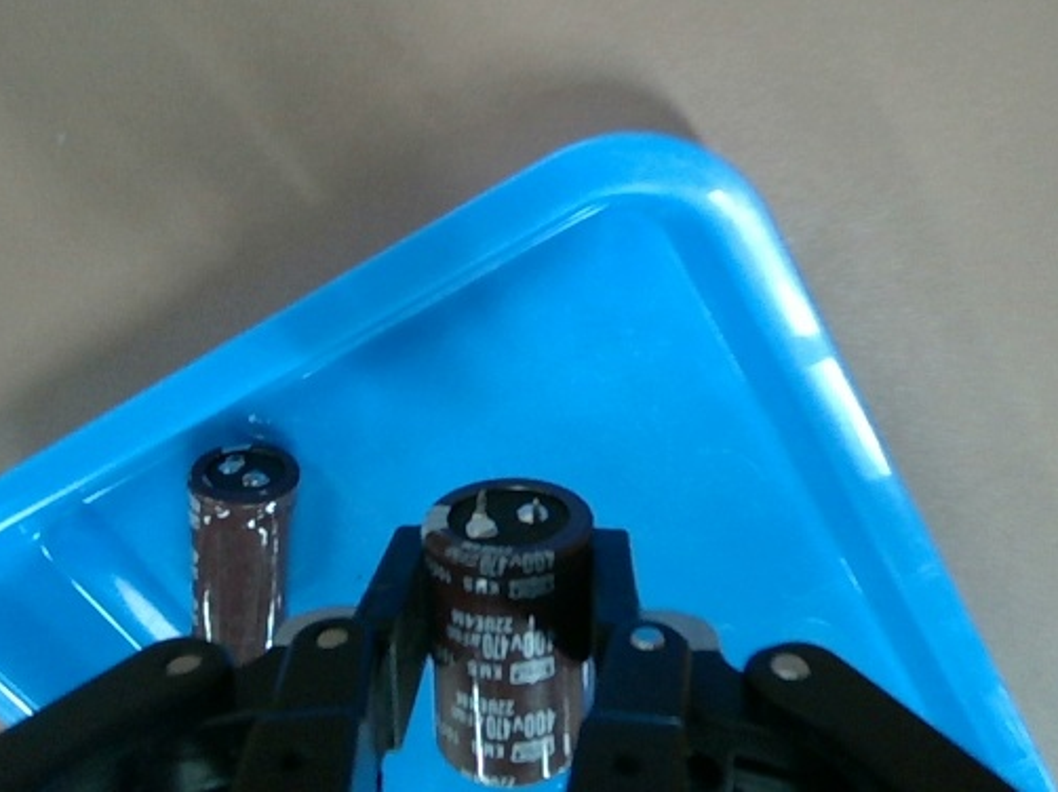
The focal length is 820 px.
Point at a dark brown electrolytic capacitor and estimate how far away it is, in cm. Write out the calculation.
Position in the image: (243, 487)
Endpoints: (192, 553), (287, 553)
Size in the image = 287 − 192 = 95 px
Physical size ≈ 2.5 cm
Depth = focal length × physical size / size in the image = 820 × 2.5 / 95 = 21.6 cm
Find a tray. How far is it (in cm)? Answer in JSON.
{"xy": [603, 329], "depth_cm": 22.9}
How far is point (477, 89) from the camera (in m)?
0.21
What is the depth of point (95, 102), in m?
0.21
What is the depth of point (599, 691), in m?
0.11
